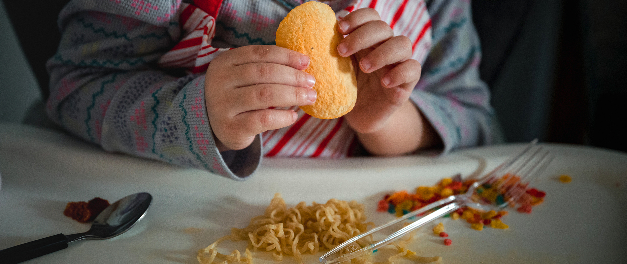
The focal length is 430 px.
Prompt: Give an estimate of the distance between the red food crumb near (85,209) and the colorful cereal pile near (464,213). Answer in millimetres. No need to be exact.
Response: It comes to 250 mm.

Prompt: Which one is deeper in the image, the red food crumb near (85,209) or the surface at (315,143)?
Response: The surface at (315,143) is further.

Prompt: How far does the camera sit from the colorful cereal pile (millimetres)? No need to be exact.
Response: Its depth is about 294 mm.

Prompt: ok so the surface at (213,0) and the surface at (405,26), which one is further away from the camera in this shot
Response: The surface at (405,26) is farther.

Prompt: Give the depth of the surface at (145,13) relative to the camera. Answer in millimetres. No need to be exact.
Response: 307 mm from the camera.

